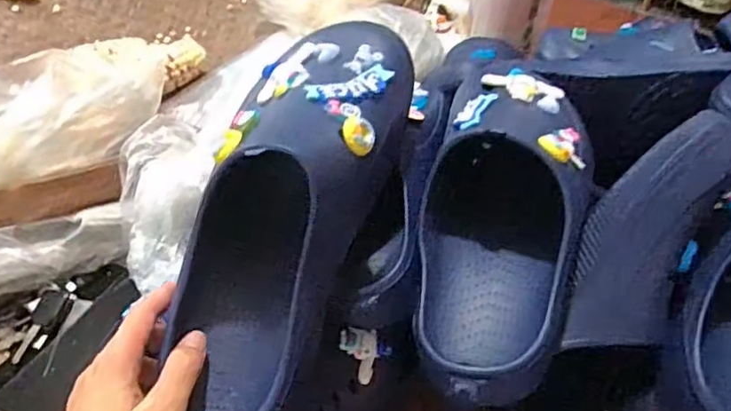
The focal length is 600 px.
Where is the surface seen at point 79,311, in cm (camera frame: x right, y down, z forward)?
(-27.7, 10.3, 57.3)

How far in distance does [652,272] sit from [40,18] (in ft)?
3.043

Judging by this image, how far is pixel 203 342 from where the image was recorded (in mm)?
370

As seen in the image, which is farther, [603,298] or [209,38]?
[209,38]

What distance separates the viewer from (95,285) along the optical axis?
0.607 metres

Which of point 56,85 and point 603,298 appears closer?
point 603,298

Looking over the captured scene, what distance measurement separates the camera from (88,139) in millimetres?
606

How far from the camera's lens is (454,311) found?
41.4 centimetres

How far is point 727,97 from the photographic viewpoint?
20.42 inches

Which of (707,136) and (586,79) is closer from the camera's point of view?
(707,136)

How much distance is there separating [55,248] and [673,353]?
0.553 metres

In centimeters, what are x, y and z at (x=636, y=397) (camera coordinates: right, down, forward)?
(21.6, 15.4, 48.4)

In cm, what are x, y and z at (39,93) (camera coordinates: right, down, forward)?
(-33.1, -11.3, 60.5)

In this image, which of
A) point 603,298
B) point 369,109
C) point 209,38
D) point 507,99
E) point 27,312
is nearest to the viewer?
point 369,109

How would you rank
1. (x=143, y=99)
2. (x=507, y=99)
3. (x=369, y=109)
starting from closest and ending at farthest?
(x=369, y=109), (x=507, y=99), (x=143, y=99)

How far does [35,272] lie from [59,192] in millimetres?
83

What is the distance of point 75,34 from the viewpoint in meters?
0.923

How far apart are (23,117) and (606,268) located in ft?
1.805

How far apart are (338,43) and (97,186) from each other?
334 millimetres

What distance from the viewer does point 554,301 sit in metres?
0.379

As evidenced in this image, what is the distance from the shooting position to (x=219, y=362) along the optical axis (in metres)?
0.376

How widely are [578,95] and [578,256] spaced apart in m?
0.212

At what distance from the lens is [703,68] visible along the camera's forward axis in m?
0.552
